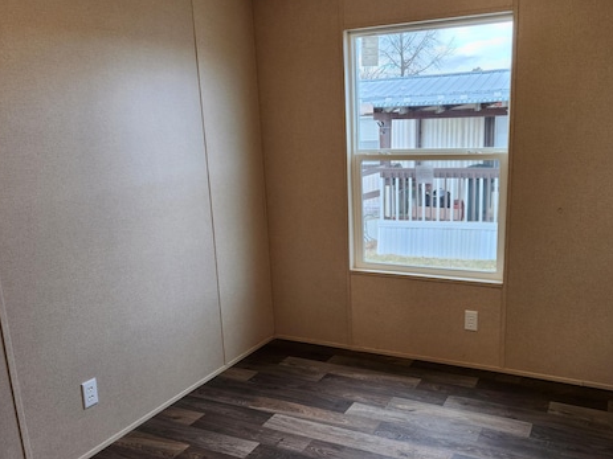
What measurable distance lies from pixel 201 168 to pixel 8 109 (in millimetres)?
1095

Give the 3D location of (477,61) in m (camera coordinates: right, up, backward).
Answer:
(0.94, 0.93, -2.94)

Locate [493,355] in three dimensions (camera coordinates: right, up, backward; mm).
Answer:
(1120, -755, -3100)

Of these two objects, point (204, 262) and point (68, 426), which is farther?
point (204, 262)

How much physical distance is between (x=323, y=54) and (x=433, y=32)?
66 cm

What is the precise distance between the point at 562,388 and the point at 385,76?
2.08 meters

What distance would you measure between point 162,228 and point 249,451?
1.21 m

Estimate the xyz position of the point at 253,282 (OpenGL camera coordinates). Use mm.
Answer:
(-348, -356, -3605)

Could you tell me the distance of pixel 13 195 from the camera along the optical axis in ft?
7.15

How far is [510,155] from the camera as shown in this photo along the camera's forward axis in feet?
9.35

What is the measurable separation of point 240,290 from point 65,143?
57.7 inches

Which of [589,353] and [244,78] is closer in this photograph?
[589,353]

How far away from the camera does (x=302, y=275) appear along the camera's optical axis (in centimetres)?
365

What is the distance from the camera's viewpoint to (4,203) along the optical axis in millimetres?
2153

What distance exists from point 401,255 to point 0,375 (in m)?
2.22

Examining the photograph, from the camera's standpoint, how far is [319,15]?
10.7 feet

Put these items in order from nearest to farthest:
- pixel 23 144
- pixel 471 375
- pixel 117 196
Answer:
pixel 23 144
pixel 117 196
pixel 471 375

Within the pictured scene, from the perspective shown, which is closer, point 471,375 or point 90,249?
point 90,249

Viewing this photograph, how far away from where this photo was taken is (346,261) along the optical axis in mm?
3473

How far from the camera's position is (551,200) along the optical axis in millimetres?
2766

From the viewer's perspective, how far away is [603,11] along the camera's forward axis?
2513 millimetres

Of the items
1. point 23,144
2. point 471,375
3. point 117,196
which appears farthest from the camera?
point 471,375

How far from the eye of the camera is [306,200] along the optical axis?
3.52m
